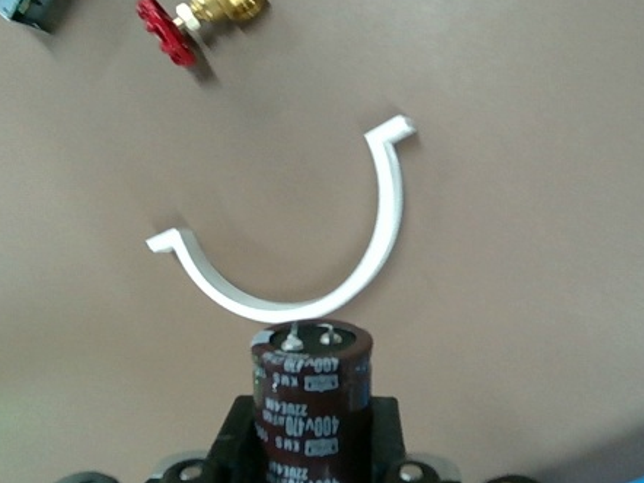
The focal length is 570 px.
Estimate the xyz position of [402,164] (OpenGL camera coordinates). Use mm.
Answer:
(52, 50, -361)

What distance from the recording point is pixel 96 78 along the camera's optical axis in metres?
0.432

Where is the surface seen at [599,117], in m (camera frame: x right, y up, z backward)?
(0.162, 0.072, -0.320)

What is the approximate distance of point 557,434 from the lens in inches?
13.59

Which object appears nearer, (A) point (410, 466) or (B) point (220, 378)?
(A) point (410, 466)

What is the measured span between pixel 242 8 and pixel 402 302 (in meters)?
0.220

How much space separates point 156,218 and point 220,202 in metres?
0.055

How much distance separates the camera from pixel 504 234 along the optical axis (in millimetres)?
344

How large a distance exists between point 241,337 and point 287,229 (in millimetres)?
87

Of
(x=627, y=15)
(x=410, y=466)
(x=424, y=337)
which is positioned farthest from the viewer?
(x=424, y=337)

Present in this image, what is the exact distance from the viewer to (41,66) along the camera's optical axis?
447 mm

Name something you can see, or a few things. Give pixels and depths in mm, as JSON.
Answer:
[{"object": "dark maroon capacitor", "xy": [312, 420], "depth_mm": 133}, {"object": "white curved clip", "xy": [357, 279], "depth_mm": 352}]

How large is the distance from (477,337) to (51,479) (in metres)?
0.377

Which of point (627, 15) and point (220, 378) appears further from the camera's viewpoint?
point (220, 378)

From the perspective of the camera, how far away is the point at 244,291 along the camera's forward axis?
407mm

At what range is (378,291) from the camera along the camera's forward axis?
375 millimetres

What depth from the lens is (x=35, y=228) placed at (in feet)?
1.524

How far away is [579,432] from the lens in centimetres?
34.1
